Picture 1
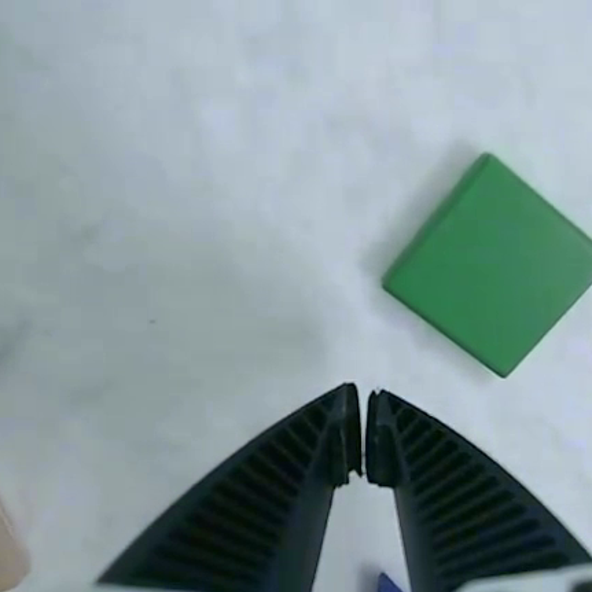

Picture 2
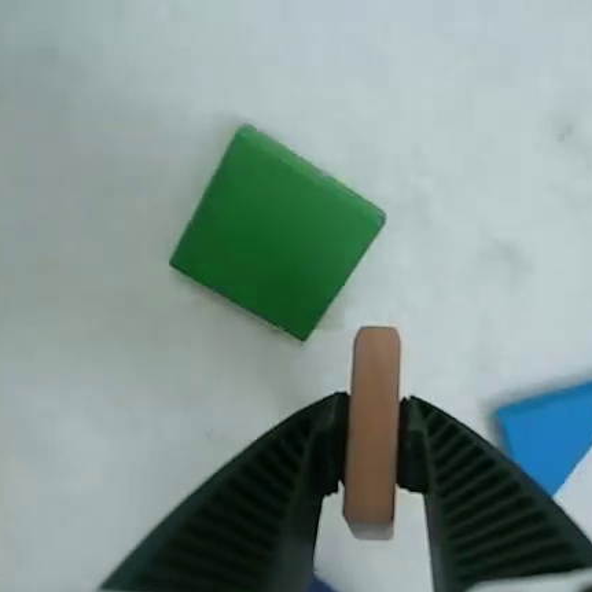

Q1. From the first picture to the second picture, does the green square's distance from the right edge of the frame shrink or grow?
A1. grow

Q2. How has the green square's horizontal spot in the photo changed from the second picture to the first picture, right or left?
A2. right

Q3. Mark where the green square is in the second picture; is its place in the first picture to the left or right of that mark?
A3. right

